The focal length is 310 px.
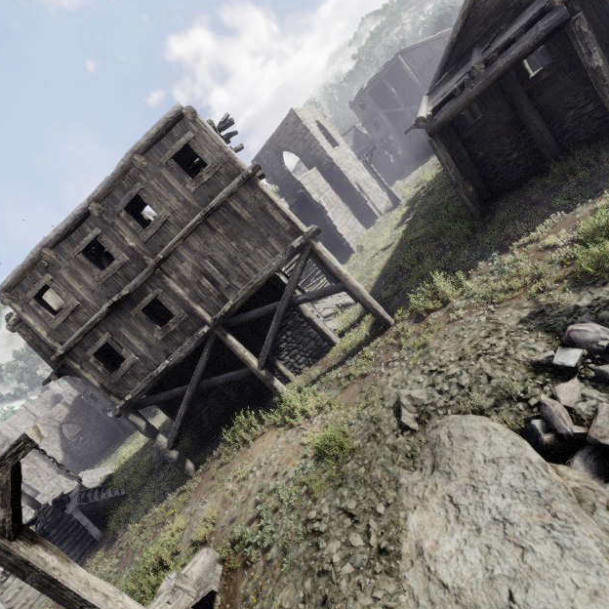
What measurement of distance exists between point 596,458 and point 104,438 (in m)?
45.5

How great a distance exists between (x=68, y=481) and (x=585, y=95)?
36.2 meters

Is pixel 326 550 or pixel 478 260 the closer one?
pixel 326 550

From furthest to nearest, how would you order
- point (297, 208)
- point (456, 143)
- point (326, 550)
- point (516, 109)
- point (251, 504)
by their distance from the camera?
point (297, 208) > point (456, 143) > point (516, 109) > point (251, 504) > point (326, 550)

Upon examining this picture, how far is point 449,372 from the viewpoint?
7518 mm

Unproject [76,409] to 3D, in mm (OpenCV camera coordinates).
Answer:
(-26818, 12315, 36380)

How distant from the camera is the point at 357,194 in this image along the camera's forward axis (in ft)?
88.2

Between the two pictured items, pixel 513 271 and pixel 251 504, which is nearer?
pixel 251 504

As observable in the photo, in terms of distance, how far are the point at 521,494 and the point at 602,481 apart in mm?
1117

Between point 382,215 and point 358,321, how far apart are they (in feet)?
54.8

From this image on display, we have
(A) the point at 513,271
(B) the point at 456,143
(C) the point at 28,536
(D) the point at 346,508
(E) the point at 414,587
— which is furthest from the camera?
(B) the point at 456,143

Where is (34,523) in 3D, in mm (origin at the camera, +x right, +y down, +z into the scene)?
(-15578, 12629, 17787)

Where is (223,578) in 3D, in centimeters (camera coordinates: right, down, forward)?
(-171, 580, 657)

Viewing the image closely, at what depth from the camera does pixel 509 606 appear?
3655 millimetres

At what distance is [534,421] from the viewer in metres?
5.30

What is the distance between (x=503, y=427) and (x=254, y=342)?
9.77m

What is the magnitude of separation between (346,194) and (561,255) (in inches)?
834

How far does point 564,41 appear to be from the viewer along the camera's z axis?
34.7 feet

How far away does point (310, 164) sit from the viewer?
26951mm

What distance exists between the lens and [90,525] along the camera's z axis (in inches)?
569

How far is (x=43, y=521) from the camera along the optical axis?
48.6ft

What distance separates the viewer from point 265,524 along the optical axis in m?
6.78

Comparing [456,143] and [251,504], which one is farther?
[456,143]
